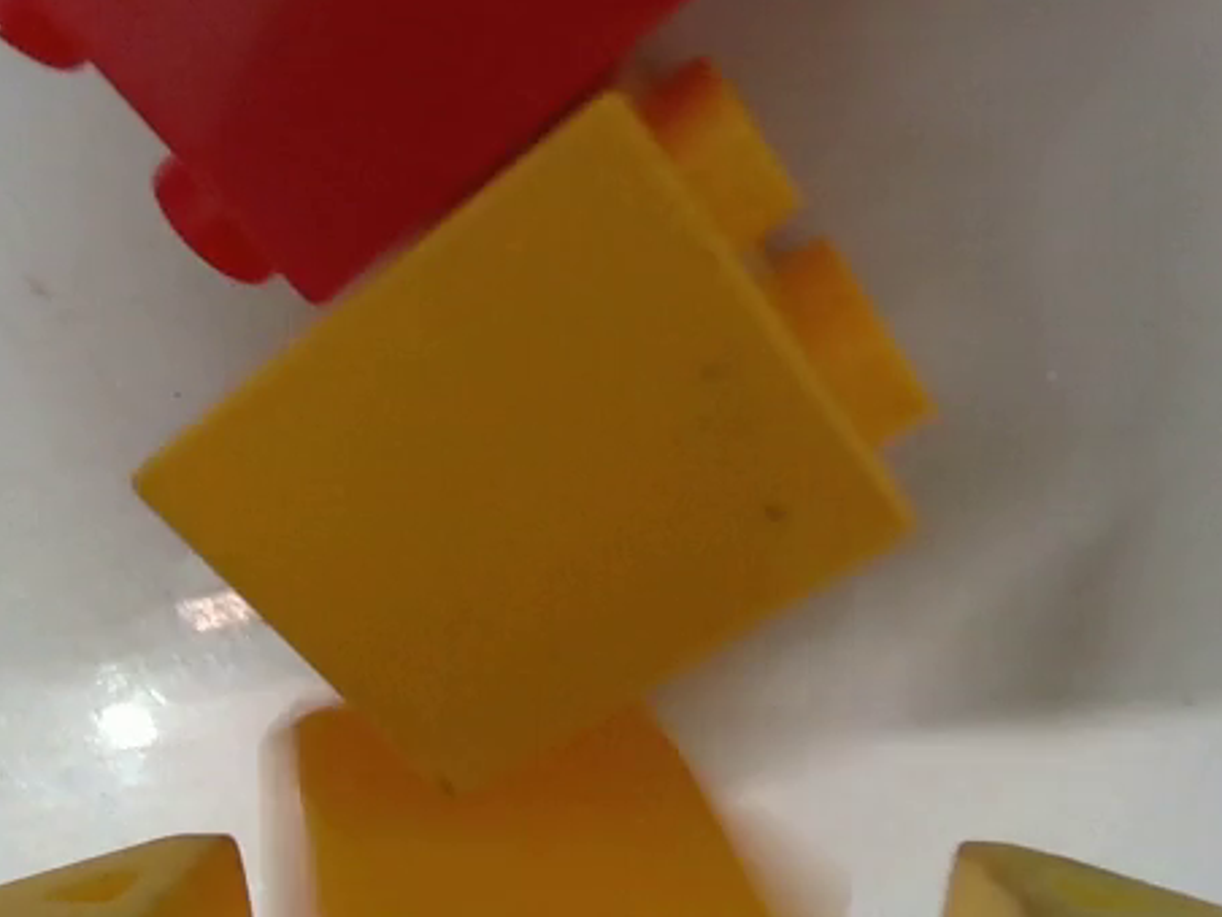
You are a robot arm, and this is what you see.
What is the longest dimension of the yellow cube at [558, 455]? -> 4.5 centimetres
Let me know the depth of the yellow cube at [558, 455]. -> 6.2 centimetres
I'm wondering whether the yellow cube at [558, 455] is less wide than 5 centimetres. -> yes
